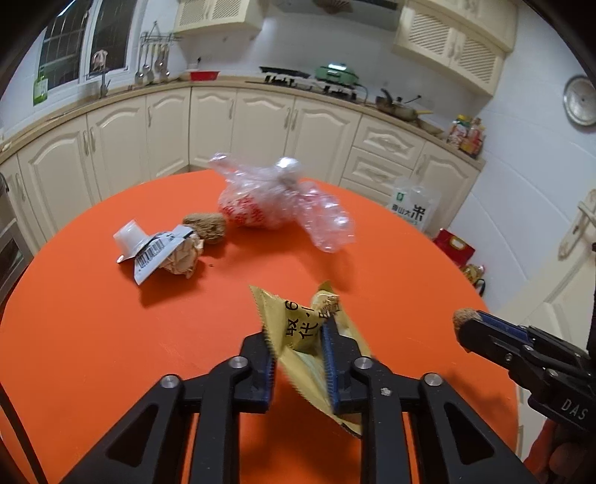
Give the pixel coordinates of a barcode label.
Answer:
(164, 253)

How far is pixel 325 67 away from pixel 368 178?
2.739 ft

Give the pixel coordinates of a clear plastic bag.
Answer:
(276, 201)

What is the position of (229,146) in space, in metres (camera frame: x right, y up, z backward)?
(-0.529, 0.825, -1.619)

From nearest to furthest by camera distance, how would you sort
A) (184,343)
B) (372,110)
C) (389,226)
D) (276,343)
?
(276,343)
(184,343)
(389,226)
(372,110)

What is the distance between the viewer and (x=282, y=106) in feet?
4.411

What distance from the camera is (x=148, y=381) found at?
117 mm

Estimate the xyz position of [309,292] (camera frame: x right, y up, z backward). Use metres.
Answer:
(0.009, -0.032, -0.200)

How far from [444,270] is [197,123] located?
75.79 inches

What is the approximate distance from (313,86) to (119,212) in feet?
5.156

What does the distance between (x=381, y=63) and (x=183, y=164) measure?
1816mm

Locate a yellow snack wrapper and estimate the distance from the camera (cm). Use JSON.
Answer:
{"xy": [298, 328], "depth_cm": 9.9}

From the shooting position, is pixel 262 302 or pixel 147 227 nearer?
pixel 262 302

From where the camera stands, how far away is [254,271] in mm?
206

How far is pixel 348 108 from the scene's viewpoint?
1251 millimetres

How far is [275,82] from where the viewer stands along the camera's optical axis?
1359mm

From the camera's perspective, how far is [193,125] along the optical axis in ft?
5.093

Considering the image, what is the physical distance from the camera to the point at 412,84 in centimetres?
136.1

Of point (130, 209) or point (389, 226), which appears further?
point (389, 226)

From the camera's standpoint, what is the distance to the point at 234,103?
4.555 ft

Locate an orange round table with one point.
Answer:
[93,317]
